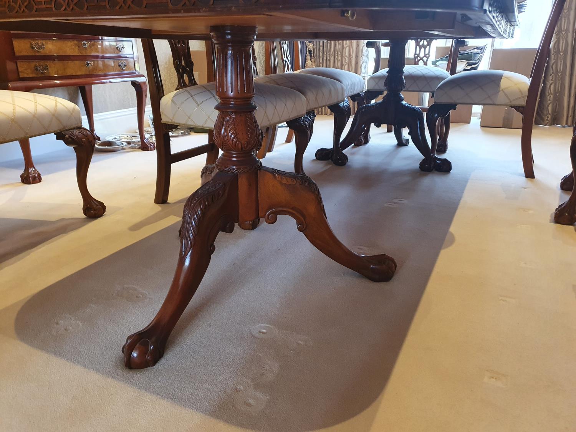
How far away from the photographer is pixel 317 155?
2531 mm

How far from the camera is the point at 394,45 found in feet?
7.64

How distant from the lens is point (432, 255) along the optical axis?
1.36m

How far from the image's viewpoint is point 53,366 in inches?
34.5

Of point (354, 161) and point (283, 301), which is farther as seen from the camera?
point (354, 161)

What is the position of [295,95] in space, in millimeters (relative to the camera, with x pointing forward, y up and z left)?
(1604, 444, -26)

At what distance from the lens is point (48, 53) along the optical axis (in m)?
2.21

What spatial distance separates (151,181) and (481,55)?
2708mm

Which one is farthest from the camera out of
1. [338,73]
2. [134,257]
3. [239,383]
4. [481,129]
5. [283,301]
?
[481,129]

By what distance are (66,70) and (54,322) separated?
5.79 feet

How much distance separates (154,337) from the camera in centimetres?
90

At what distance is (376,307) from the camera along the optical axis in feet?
3.55

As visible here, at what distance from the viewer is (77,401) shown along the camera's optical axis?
79 centimetres

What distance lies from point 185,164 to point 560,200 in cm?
184

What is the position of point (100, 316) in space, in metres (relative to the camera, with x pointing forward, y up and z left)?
(1.05, -0.24, 0.45)

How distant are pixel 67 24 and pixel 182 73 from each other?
1.55ft

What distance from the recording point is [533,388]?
0.82 meters

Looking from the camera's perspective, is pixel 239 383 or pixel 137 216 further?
pixel 137 216

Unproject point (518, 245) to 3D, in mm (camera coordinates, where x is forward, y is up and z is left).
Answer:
(1427, -98, -753)

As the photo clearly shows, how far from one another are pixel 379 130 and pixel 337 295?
2560mm

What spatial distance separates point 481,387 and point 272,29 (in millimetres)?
953

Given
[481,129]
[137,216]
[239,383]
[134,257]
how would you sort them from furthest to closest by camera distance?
[481,129], [137,216], [134,257], [239,383]

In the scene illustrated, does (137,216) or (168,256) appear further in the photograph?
(137,216)
